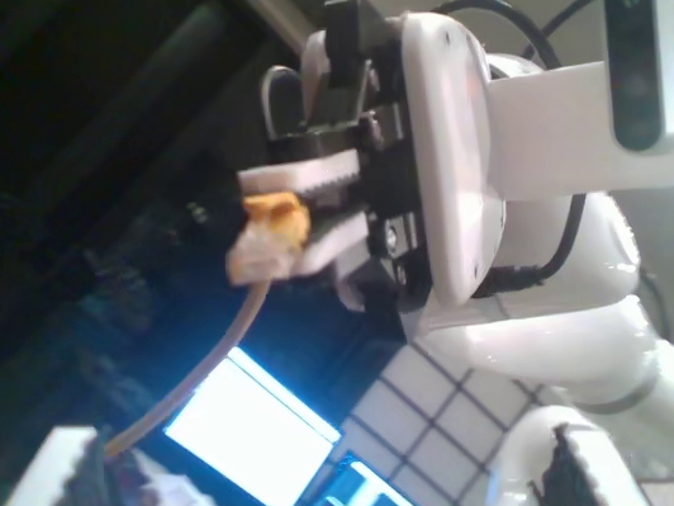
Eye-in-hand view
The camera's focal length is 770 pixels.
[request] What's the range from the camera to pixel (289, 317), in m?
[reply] That's 2.837 m.
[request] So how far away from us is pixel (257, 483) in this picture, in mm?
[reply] Roughly 1967 mm.
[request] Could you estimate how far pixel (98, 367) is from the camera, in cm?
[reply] Depth: 275.1 cm.
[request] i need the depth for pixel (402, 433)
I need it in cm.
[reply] Pixel (402, 433) sits about 260.4 cm away.
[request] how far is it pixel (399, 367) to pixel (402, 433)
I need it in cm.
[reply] The distance is about 21.8 cm.
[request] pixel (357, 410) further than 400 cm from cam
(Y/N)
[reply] N
